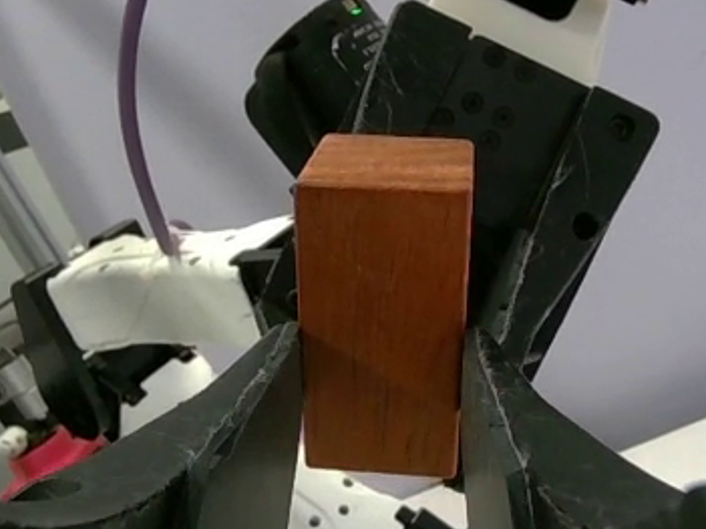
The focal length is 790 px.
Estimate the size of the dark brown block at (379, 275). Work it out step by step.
Physical size ≈ 6.5 cm
Edges: (369, 470), (387, 136)
Size in the image = √((387 − 369)² + (470 − 136)²) = 334 px
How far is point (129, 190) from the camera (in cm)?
82.2
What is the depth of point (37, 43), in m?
0.80
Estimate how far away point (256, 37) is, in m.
0.74
